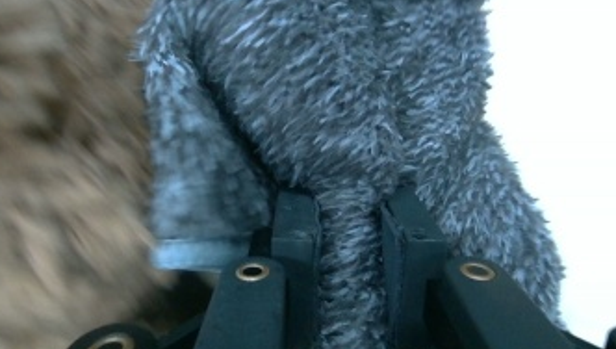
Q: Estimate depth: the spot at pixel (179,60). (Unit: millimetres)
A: About 89 mm.
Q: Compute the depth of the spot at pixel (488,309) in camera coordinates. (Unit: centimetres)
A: The camera is 6.1 cm from the spot at pixel (488,309).
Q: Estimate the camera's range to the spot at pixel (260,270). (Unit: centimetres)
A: 7.1 cm.
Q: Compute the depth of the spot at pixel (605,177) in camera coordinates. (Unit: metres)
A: Estimated at 0.151 m.
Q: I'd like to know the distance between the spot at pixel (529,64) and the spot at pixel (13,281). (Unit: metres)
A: 0.191 m
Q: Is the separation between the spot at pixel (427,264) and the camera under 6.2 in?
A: yes
